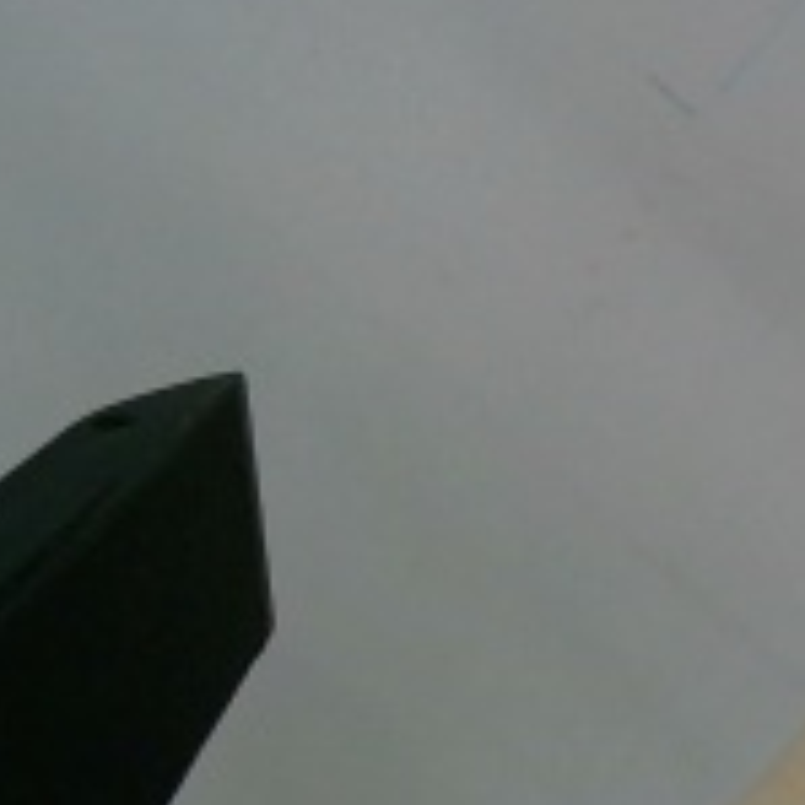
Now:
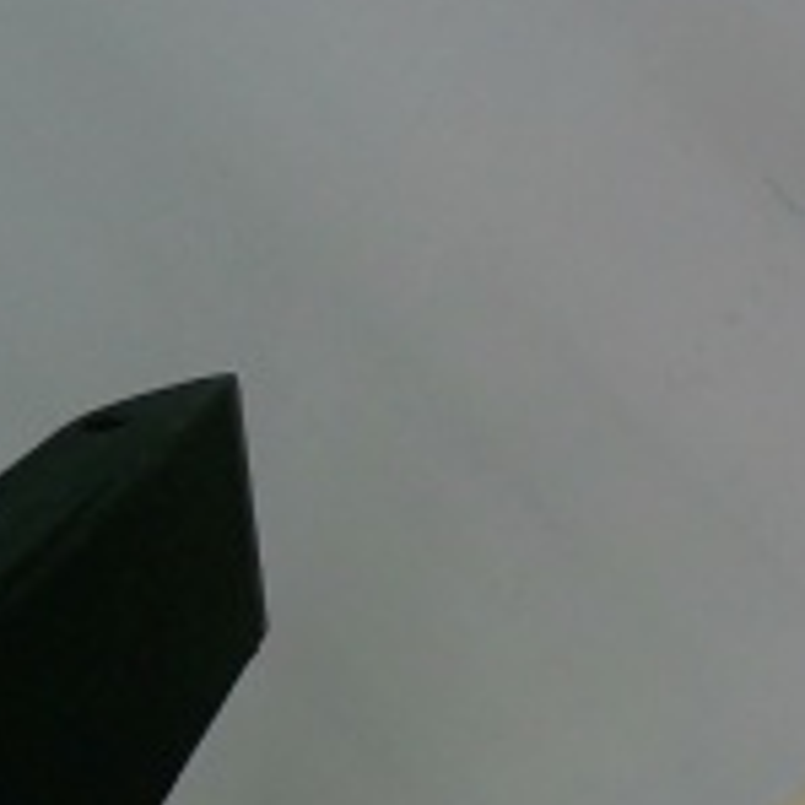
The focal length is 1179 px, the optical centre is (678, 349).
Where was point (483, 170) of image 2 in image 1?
[337, 93]
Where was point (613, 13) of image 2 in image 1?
out of view
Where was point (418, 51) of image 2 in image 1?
out of view
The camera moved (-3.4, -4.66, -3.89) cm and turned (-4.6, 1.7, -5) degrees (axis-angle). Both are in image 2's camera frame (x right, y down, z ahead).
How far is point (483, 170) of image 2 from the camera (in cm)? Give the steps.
Match in image 1: (337, 93)
Lens distortion: small
With the camera's turn undone = (337, 93) rotated by (4.6, -1.7, 5) degrees = (319, -42)
Parallax in y = -42 - 170 = -212 px
Pixels from centre = -42 - 349 = -391 px
Depth = (focal length · move down - pixels from centre · move ahead) / parallax = (1179 · (-4.66) - (-391) · (-3.89)) / (-212) = (-5494.14 - 1520.99) / (-212) = -7015.13 / (-212) = 33.1 cm
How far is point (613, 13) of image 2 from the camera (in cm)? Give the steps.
Match in image 1: out of view, so can't triangulate
Depth by eye ≈ 32.6 cm
